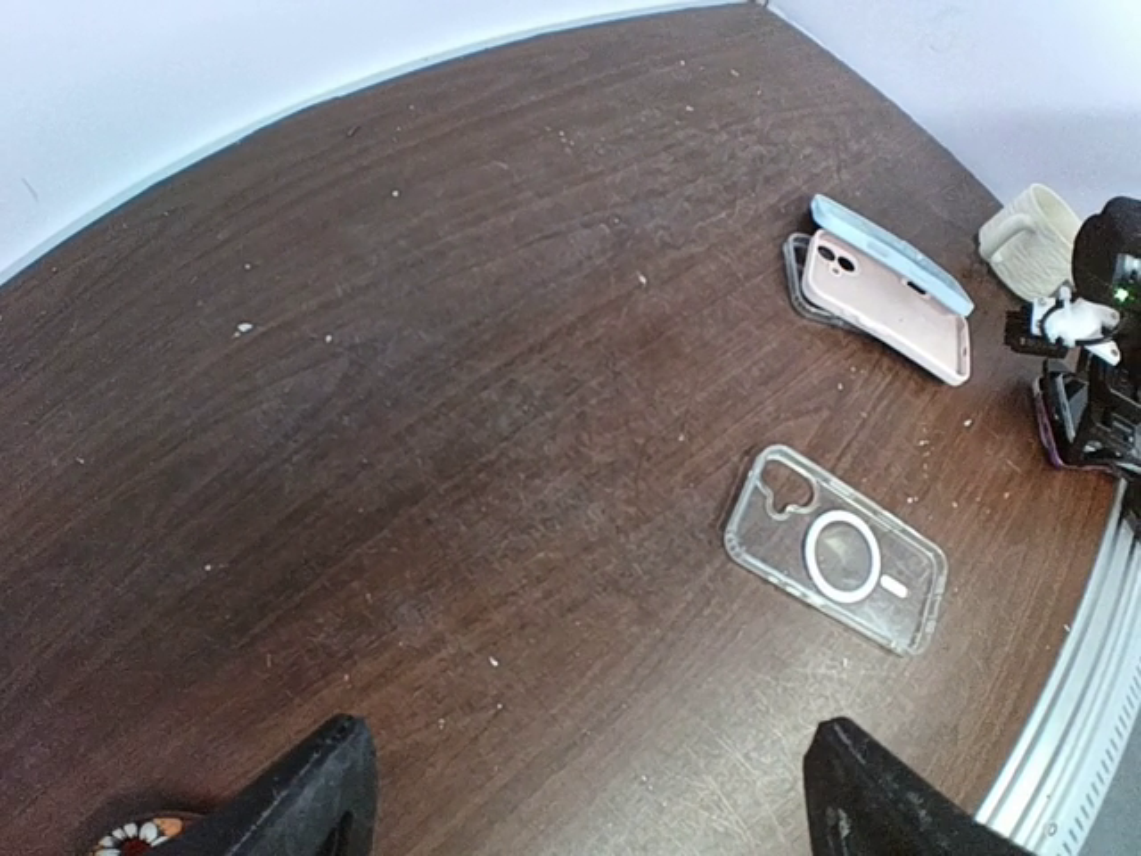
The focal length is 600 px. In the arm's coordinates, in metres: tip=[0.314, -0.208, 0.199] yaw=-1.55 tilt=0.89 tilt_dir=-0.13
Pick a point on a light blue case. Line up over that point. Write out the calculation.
Light blue case: pixel (833, 218)
Spot straight below the gripper: (517, 729)
Gap right in the picture ~ 0.210 m
Gap up in the picture ~ 0.337 m
Picture right, in the arm's axes = (cos(yaw), sin(yaw)) = (cos(-1.55), sin(-1.55)) = (0.021, -1.000)
Picture up, in the arm's axes = (-sin(yaw), cos(yaw)) = (1.000, 0.021)
Move = gap right * picture right + gap up * picture up = 0.210 * (0.021, -1.000) + 0.337 * (1.000, 0.021) = (0.341, -0.203) m
Goal = tip + move = (0.314, -0.208) + (0.341, -0.203) = (0.655, -0.411) m
Distance to move = sqrt(0.341**2 + (-0.203)**2) = 0.397 m
Already lined up (within 0.02 m)? 0.397 >= 0.02, so no
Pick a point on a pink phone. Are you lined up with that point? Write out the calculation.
Pink phone: pixel (845, 280)
Spot straight below the gripper: (517, 729)
Gap right in the picture ~ 0.221 m
Gap up in the picture ~ 0.294 m
Picture right, in the arm's axes = (cos(yaw), sin(yaw)) = (cos(-1.55), sin(-1.55)) = (0.021, -1.000)
Picture up, in the arm's axes = (-sin(yaw), cos(yaw)) = (1.000, 0.021)
Move = gap right * picture right + gap up * picture up = 0.221 * (0.021, -1.000) + 0.294 * (1.000, 0.021) = (0.299, -0.215) m
Goal = tip + move = (0.314, -0.208) + (0.299, -0.215) = (0.613, -0.423) m
Distance to move = sqrt(0.299**2 + (-0.215)**2) = 0.368 m
Lined up (within 0.02 m)? 0.368 >= 0.02, so no
